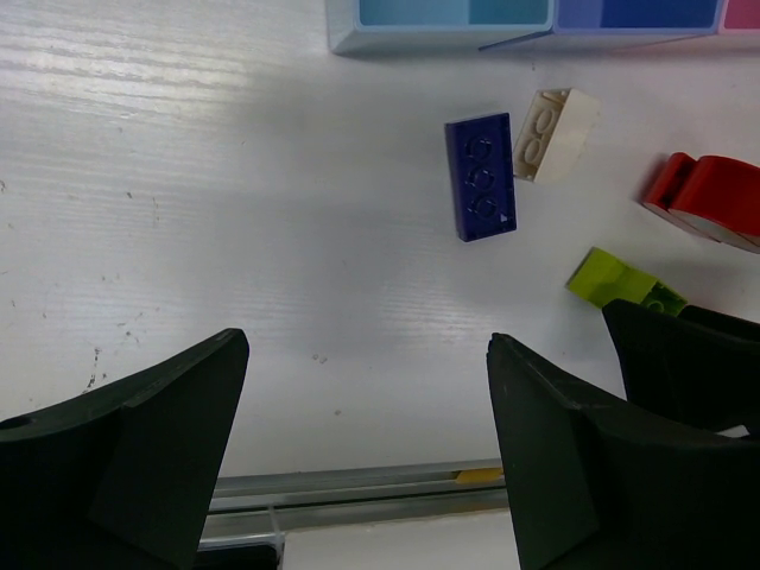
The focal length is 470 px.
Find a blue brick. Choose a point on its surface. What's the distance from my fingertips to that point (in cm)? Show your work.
Where the fingertips would meet: pixel (361, 341), depth ≈ 14.9 cm
Blue brick: pixel (479, 143), depth ≈ 24.3 cm
Forward = object depth − fingertip depth = 24.3 − 14.9 = 9.4 cm
Right of the fingertips ≈ 5.8 cm
Down from the fingertips ≈ -9.3 cm
Distance = √(forward² + right² + down²) = √(9.4² + 5.8² + (-9.3)²) = 14.4 cm
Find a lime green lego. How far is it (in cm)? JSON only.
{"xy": [602, 279], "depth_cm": 28.5}
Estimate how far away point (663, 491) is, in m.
0.055
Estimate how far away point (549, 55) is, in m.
0.243
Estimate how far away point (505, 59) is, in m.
0.239
